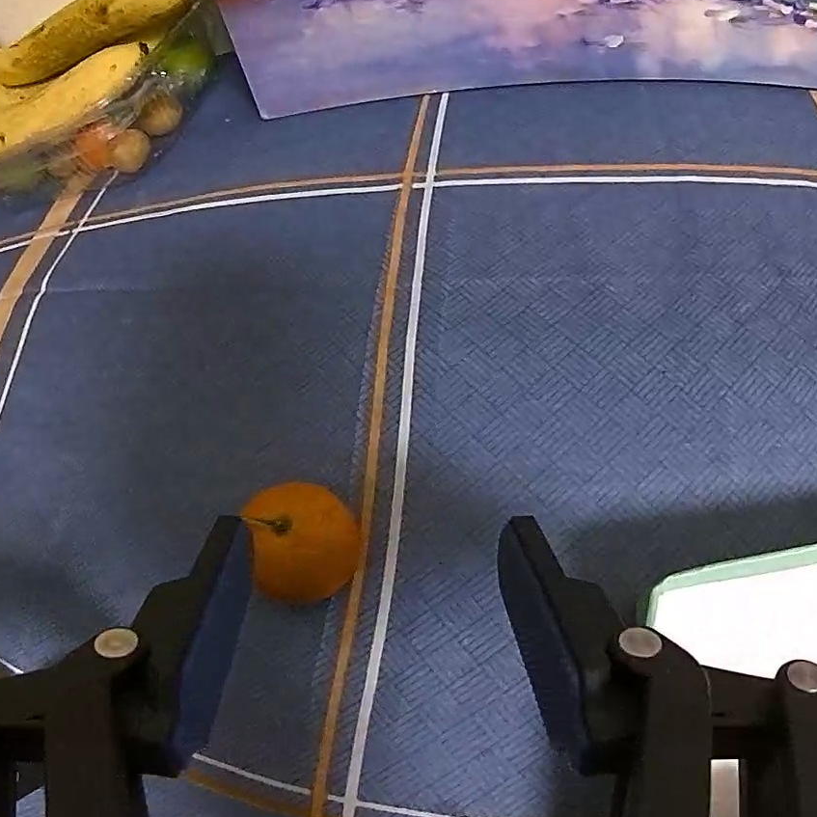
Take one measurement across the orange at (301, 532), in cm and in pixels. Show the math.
Real size ≈ 3.5 cm
Edge pixels: (290, 481), (316, 601)
Apparent size = √((316 - 290)² + (601 - 481)²) = 123 px
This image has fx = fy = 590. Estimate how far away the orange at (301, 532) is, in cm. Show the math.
Depth = focal length · real size / apparent size = 590 · 3.5 / 123 = 16.8 cm
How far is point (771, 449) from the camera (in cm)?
14.5
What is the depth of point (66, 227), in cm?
30.5
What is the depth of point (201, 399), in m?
0.21
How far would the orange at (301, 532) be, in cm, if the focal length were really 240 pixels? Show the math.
Depth = focal length · real size / apparent size = 240 · 3.5 / 123 = 6.8 cm
